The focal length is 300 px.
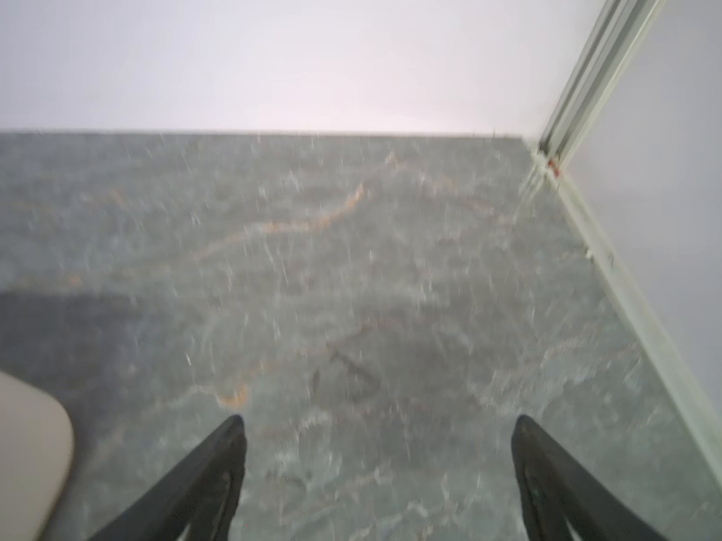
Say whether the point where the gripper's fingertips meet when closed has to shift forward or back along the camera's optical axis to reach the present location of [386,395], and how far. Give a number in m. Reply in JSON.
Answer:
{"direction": "forward", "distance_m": 0.121}

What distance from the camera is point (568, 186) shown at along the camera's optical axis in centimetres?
35.0

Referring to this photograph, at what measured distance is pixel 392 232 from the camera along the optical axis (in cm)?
30.0

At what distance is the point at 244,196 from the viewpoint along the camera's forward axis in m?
0.33

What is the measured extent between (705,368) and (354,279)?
0.28 metres

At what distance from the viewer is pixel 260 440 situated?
204 mm

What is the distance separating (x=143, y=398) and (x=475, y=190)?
0.34 meters

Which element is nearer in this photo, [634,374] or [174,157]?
[634,374]

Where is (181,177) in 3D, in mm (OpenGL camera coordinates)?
(-199, 97, -347)

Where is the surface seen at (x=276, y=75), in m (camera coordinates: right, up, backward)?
(-0.093, 0.202, -0.337)

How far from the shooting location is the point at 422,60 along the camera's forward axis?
1.081 feet

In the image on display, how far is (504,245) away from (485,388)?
135mm

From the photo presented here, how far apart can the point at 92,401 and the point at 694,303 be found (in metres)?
0.47

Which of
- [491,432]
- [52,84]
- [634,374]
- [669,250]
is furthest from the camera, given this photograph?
[52,84]

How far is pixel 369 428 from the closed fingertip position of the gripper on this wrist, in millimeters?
121

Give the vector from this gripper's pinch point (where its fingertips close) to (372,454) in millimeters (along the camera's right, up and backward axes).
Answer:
(3, -62, -102)

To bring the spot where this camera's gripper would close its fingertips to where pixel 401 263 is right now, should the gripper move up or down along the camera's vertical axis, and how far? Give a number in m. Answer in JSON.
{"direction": "up", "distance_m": 0.054}

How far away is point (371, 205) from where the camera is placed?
0.32 m

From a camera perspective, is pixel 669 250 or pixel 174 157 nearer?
pixel 669 250

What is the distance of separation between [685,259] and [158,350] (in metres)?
0.45

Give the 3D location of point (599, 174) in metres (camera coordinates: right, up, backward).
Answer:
(0.286, 0.108, -0.347)

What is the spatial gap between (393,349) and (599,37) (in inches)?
15.23

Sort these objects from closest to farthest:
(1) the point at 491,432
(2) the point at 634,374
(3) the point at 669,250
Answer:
(1) the point at 491,432 < (2) the point at 634,374 < (3) the point at 669,250

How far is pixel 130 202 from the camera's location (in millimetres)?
326

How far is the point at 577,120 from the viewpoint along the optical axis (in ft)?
1.23

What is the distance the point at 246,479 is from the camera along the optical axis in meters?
0.19
